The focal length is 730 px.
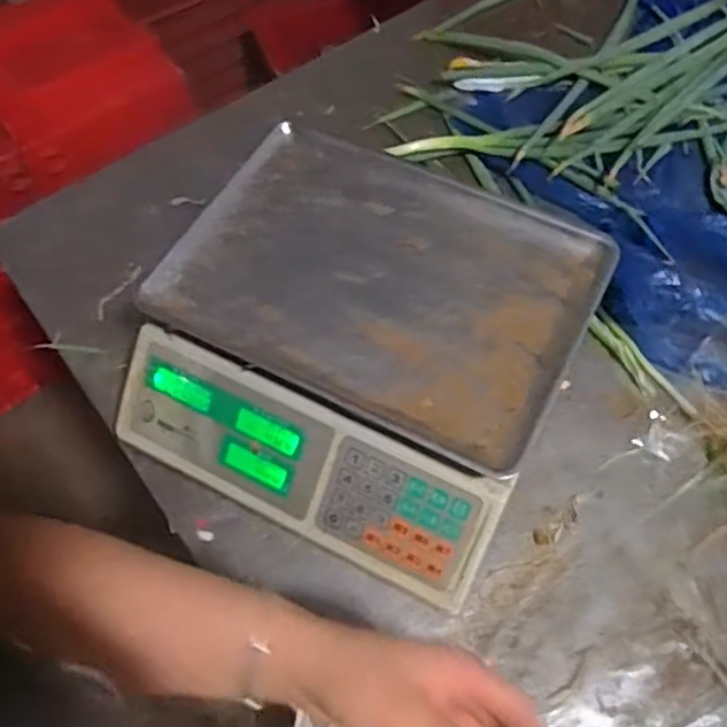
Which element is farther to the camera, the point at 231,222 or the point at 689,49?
the point at 689,49

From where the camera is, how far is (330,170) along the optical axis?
0.67 meters

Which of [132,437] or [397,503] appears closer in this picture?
[397,503]

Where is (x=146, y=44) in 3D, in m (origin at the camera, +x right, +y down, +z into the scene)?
(-0.390, -0.574, 1.306)

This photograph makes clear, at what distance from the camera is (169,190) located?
0.82m

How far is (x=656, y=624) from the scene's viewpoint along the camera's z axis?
1.888 ft

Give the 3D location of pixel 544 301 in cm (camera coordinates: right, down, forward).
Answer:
(14.6, -5.0, 58.5)

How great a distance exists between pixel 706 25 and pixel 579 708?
820 millimetres

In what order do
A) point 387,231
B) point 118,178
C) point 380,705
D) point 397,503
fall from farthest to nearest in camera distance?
point 118,178
point 387,231
point 397,503
point 380,705

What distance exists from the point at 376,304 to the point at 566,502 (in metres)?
0.24

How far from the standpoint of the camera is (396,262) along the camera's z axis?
61.9 cm

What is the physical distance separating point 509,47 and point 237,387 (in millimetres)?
578

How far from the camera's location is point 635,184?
0.80 m

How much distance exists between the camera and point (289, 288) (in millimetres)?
607

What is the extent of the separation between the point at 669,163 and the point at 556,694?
57.6 centimetres

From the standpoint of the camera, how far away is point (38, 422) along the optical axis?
5.192 feet

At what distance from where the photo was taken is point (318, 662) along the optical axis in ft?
1.21

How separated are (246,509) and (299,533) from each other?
0.06 meters

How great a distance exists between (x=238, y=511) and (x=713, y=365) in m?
0.45

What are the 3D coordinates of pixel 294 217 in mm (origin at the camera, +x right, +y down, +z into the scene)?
(-61, -130, 647)

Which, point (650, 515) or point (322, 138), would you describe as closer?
point (650, 515)

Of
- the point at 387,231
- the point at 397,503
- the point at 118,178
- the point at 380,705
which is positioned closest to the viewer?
the point at 380,705

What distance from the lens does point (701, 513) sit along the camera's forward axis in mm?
614
